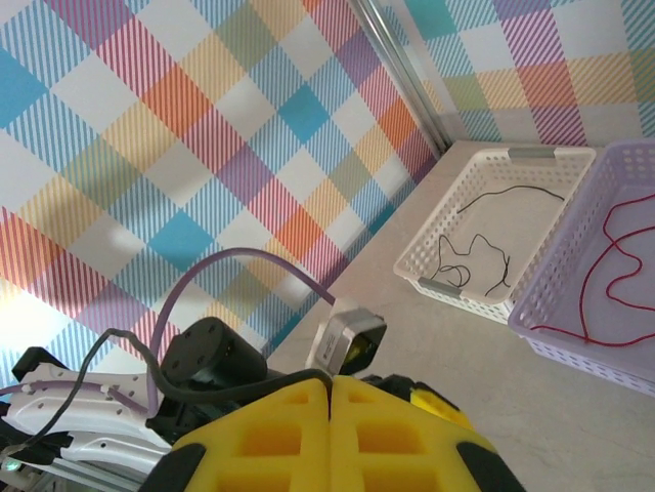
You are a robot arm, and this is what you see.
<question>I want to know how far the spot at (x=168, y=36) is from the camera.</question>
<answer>65.4 centimetres.</answer>
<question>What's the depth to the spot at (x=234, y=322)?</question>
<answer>84.2 centimetres.</answer>
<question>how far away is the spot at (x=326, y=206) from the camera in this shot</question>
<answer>89.0 centimetres.</answer>
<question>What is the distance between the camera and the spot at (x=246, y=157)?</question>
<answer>76.9 centimetres.</answer>
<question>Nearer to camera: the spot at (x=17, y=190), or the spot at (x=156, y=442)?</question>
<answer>The spot at (x=156, y=442).</answer>
